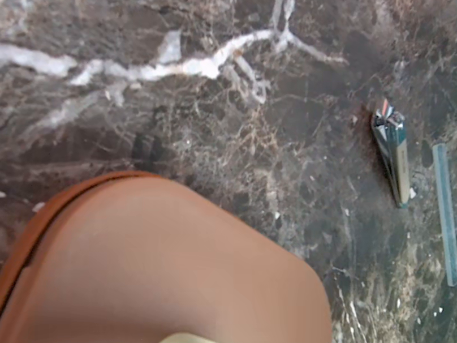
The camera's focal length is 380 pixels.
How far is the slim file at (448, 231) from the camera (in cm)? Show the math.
Real span ~ 9.3 cm
Edges: (438, 143), (455, 286)
Apparent span = sqrt((455 - 438)**2 + (286 - 143)**2) = 144 px
Distance from the camera = focal length * real span / apparent span = 380 * 9.3 / 144 = 24.5 cm
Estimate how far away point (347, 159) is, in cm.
19.2
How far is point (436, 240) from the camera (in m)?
0.248
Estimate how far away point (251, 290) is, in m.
0.116
